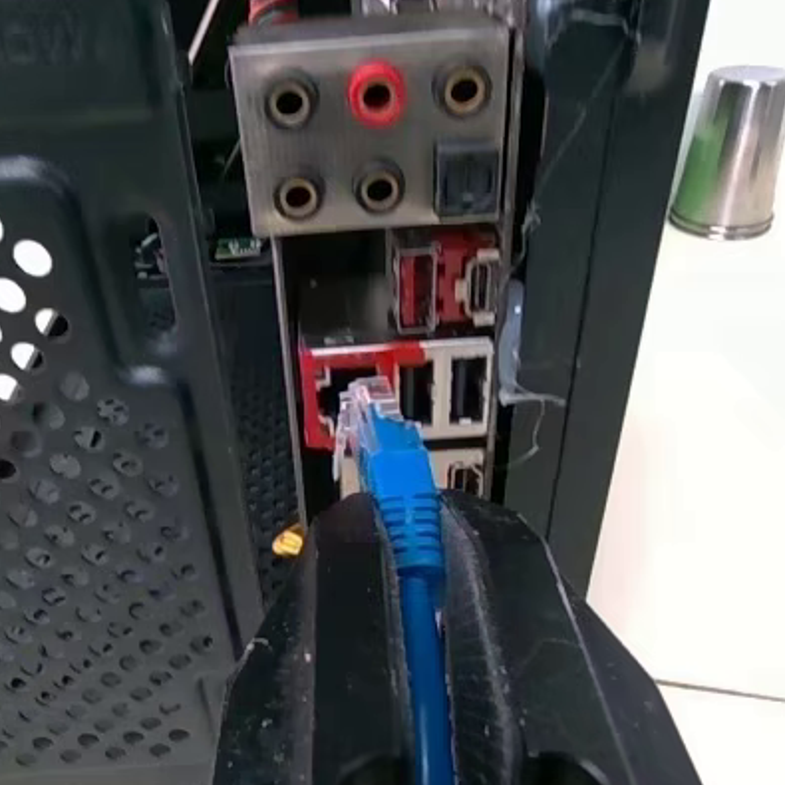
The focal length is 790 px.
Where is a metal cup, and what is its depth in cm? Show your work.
Location: (734, 150)
Opposite edges: (717, 239), (745, 67)
Apparent size = √((745 − 717)² + (239 − 67)²) = 174 px
True size ≈ 9.3 cm
Distance from the camera = focal length × true size / apparent size = 790 × 9.3 / 174 = 42.2 cm
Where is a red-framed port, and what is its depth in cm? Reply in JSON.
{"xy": [342, 392], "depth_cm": 13.5}
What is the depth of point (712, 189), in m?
0.451
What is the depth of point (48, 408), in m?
0.130
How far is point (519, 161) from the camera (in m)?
0.111
